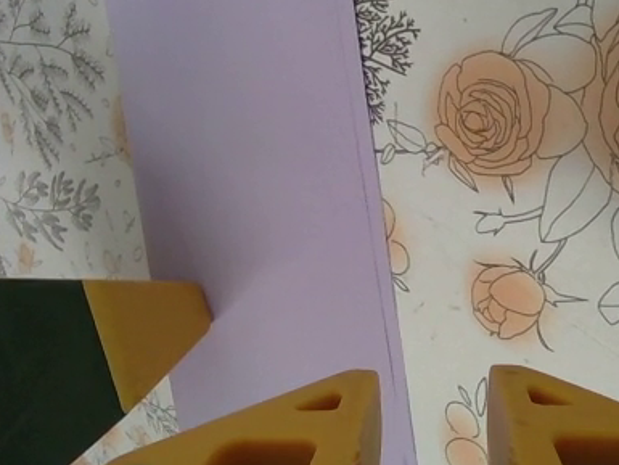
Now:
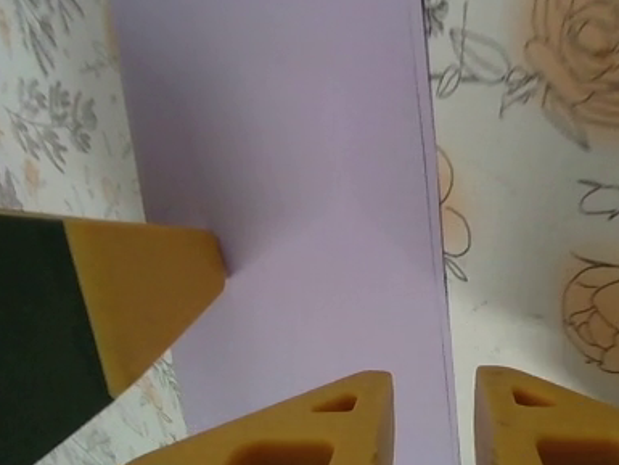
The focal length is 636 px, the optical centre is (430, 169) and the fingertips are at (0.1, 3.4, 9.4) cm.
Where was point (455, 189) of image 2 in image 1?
[397, 226]
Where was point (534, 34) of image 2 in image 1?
[440, 121]
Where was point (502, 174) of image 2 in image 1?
[427, 213]
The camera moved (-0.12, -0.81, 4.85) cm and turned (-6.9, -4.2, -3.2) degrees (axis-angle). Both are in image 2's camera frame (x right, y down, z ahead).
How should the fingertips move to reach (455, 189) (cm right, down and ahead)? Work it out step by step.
Same point in image 1: (397, 226)
Lens distortion: small
Without the rotation = (397, 226) rotated by (6.9, 4.2, 3.2) degrees = (443, 149)
Disparity in y = 149 - 189 = -40 px
Pixels from centre = 149 - 169 = -20 px
Depth = (focal length × move down - pixels from centre × move ahead) / disparity = (636 × (-0.81) - (-20) × 4.85) / (-40) = (-515.16 - (-97)) / (-40) = -418.16 / (-40) = 10.5 cm
Right of the camera = (x - centre x) × depth / focal length = (455 - 430) × 10.5 / 636 = 0.4 cm
Down from the camera = (y - centre y) × depth / focal length = (189 - 169) × 10.5 / 636 = 0.3 cm
From the fingertips = (right, down, depth) - fingertips = (0.4, 0.3, 10.5) - (0.1, 3.4, 9.4) = (0.3, -3.1, 1.1) cm
Between the fingers? no
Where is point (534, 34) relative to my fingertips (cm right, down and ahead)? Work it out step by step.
Same point in image 1: (440, 121)
Lens distortion: small
Without the rotation = (440, 121) rotated by (6.9, 4.2, 3.2) degrees = (492, 45)
Disparity in x = 492 - 534 = -42 px
Pixels from centre = 492 - 430 = 62 px
Depth = (focal length × move right - pixels from centre × move ahead) / disparity = (636 × (-0.12) - 62 × 4.85) / (-42) = (-76.32 - 300.7) / (-42) = -377.02 / (-42) = 9.0 cm
Right of the camera = (x - centre x) × depth / focal length = (534 - 430) × 9.0 / 636 = 1.5 cm
Down from the camera = (y - centre y) × depth / focal length = (34 - 169) × 9.0 / 636 = -1.9 cm
From the fingertips = (right, down, depth) - fingertips = (1.5, -1.9, 9.0) - (0.1, 3.4, 9.4) = (1.4, -5.3, -0.4) cm
Between the fingers? no
